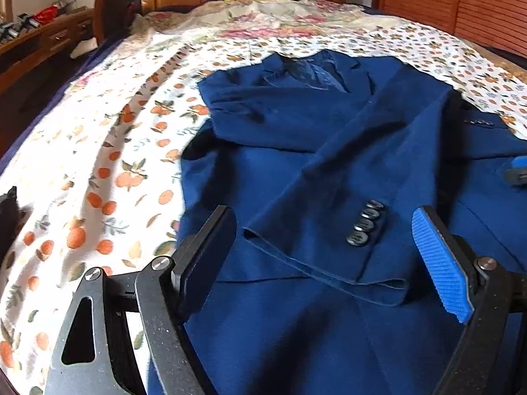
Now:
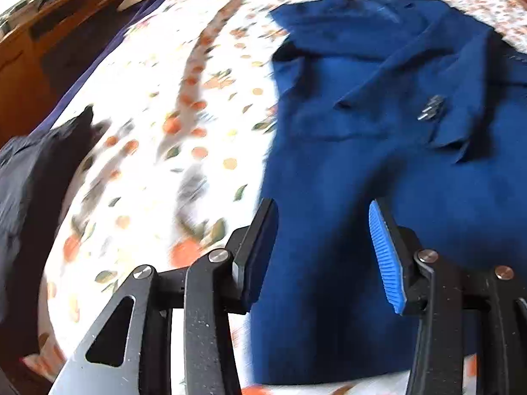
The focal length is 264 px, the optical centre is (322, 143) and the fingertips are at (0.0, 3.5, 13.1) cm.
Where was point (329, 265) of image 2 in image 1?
out of view
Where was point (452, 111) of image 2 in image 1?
[394, 223]
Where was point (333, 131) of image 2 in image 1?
[240, 271]
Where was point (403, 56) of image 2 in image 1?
[338, 144]
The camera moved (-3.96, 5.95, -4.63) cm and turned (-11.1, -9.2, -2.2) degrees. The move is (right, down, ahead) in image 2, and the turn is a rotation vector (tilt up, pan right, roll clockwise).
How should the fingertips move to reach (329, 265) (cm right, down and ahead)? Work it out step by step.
Same point in image 1: out of view, so can't triangulate
Depth by eye ≈ 13.1 cm
Right of the camera ≈ 0.4 cm
Down from the camera ≈ 6.6 cm
Offset = (right, down, depth) - fingertips = (0.4, 6.6, 13.1) - (0.0, 3.5, 13.1) = (0.4, 3.1, 0.0) cm
Is that point where the fingertips would close? no
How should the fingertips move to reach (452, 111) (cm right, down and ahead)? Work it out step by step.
Same point in image 1: (394, 223)
Lens distortion: too large to triangulate
Depth by eye ≈ 23.1 cm
Right of the camera ≈ 12.5 cm
Down from the camera ≈ -3.0 cm
Offset = (right, down, depth) - fingertips = (12.5, -3.0, 23.1) - (0.0, 3.5, 13.1) = (12.5, -6.5, 10.0) cm
Is that point where the fingertips would close? no
